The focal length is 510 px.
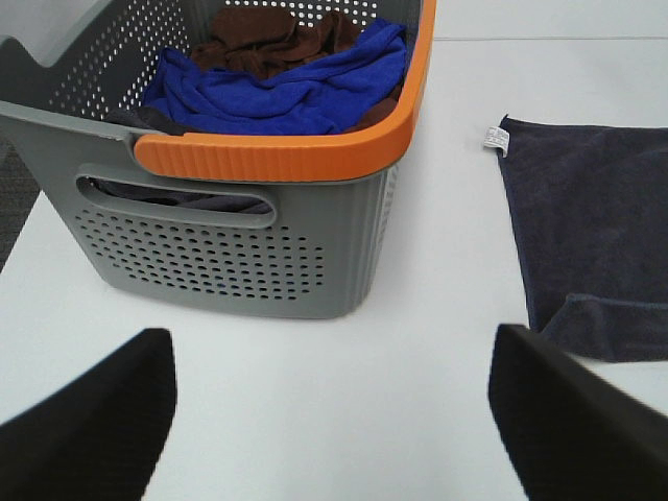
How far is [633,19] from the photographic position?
0.742 meters

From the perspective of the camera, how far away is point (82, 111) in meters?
0.407

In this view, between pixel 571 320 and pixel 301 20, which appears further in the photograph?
pixel 301 20

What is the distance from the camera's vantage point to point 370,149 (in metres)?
0.264

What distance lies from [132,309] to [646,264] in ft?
1.417

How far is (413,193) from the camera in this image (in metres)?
0.504

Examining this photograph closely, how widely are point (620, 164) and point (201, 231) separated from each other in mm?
434

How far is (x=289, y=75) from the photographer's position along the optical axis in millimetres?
544

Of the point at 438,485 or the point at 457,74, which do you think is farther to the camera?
the point at 457,74

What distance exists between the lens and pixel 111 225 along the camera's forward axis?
340 millimetres

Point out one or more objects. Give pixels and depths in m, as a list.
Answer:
- towel (590,245): 0.459 m

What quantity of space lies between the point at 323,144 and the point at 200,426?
0.219 m

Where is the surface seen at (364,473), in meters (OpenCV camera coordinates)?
(0.021, 0.159, 0.335)

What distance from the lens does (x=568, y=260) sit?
17.66 inches

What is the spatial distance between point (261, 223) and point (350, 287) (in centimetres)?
10.2

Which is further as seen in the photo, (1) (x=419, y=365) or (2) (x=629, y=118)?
(2) (x=629, y=118)

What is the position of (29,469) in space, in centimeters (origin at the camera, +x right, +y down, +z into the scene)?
(-3.8, 3.0, 6.5)

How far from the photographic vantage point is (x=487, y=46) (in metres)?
0.690
